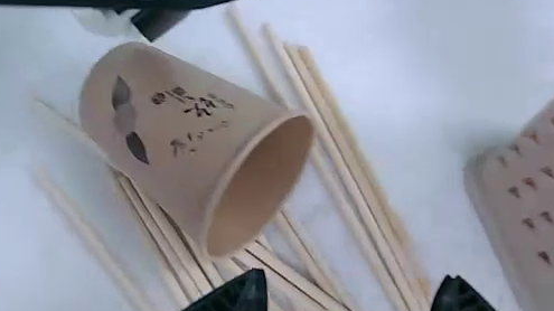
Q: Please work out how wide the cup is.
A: 0.055 m
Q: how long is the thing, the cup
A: 0.099 m
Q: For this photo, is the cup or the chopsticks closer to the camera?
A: the cup
